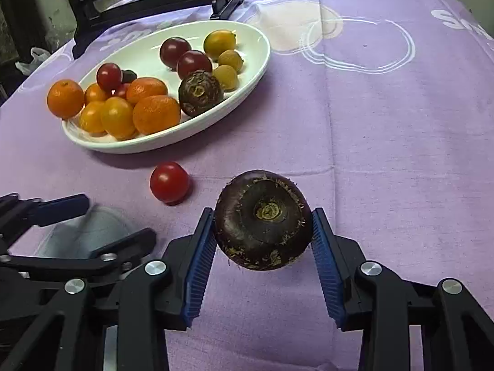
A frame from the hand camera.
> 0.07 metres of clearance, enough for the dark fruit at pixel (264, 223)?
yes
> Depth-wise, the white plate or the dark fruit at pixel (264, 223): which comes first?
Closer: the dark fruit
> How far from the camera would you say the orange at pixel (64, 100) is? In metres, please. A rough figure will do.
It's about 0.24 metres away.
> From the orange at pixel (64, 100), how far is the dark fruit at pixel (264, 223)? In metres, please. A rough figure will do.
Looks like 0.26 metres.
